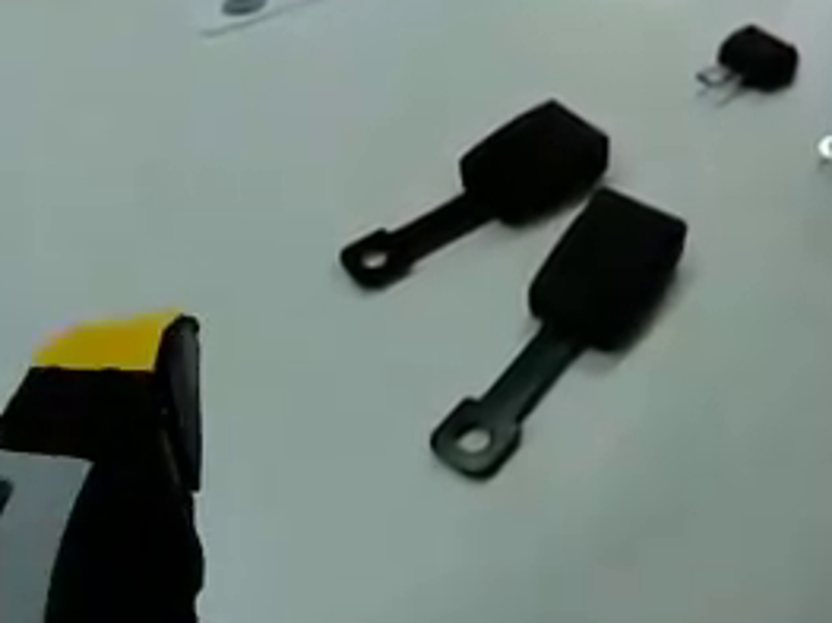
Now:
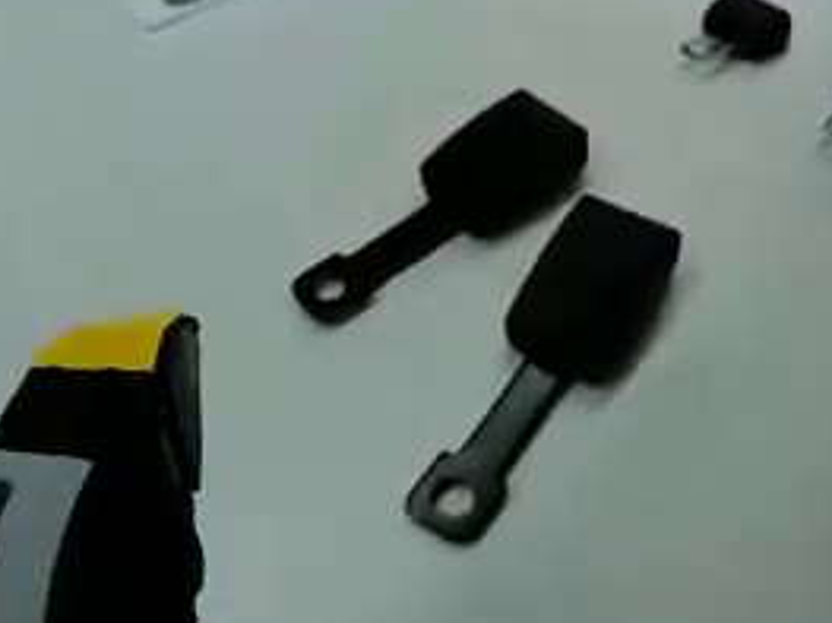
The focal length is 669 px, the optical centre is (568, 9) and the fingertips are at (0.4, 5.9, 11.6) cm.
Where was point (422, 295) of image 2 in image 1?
[456, 270]
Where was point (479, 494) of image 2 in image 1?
[496, 436]
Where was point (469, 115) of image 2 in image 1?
[505, 120]
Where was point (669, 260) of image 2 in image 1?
[675, 247]
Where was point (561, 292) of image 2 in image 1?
[578, 270]
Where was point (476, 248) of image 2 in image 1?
[505, 232]
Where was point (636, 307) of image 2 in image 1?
[645, 285]
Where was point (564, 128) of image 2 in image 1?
[589, 134]
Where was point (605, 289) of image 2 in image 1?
[617, 268]
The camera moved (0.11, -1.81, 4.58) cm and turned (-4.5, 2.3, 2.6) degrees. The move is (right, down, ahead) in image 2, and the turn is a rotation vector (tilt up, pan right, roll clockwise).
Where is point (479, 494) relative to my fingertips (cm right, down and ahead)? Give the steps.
Same point in image 1: (496, 436)
Lens distortion: too large to triangulate
Estimated depth ~ 18.6 cm
Right of the camera ~ -3.1 cm
Down from the camera ~ 16.8 cm
From the fingertips = (right, down, depth) - fingertips = (-3.1, 16.8, 18.6) - (0.4, 5.9, 11.6) = (-3.5, 10.9, 7.0) cm
If I closed now, would that point be between the fingertips? no
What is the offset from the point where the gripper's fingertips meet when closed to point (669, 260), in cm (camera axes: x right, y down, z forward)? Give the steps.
Same point in image 1: (675, 247)
Lens distortion: small
With the camera's turn undone = (675, 247) rotated by (4.5, -2.3, -2.6) degrees = (655, 184)
Disparity in y = 184 - 260 = -76 px
Pixels from centre = 184 - 9 = 175 px
Depth = (focal length * move down - pixels from centre * move ahead) / disparity = (669 * (-1.81) - 175 * 4.58) / (-76) = (-1210.89 - 801.5) / (-76) = -2012.39 / (-76) = 26.5 cm
Right of the camera ~ 4.2 cm
Down from the camera ~ 10.5 cm
From the fingertips = (right, down, depth) - fingertips = (4.2, 10.5, 26.5) - (0.4, 5.9, 11.6) = (3.8, 4.6, 14.9) cm
If I closed now, would that point be between the fingertips? no
